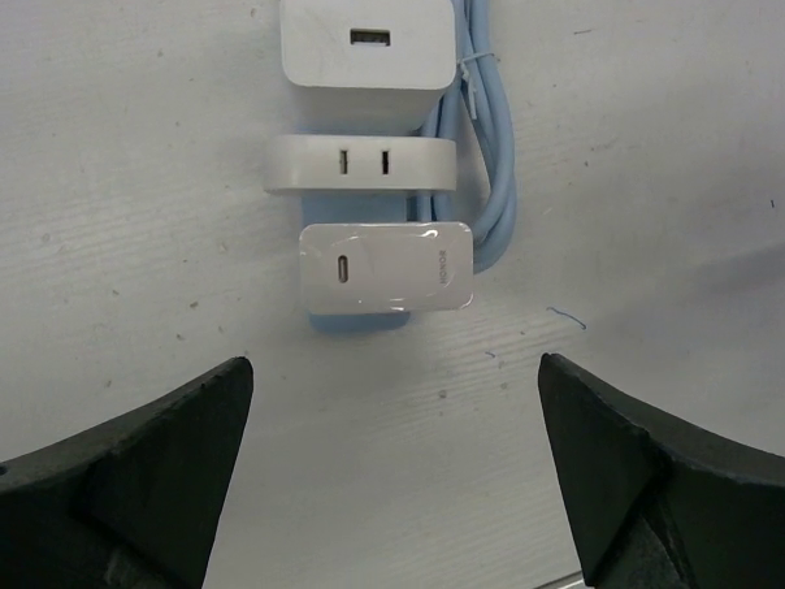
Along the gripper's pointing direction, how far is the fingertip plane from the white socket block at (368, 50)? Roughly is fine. roughly 8 centimetres
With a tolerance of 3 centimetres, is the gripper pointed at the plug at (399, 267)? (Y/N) Y
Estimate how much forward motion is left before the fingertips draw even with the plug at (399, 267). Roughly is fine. roughly 3 centimetres
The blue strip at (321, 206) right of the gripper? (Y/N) N
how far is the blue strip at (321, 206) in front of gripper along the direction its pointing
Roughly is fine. roughly 9 centimetres
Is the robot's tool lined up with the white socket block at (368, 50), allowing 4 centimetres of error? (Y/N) N
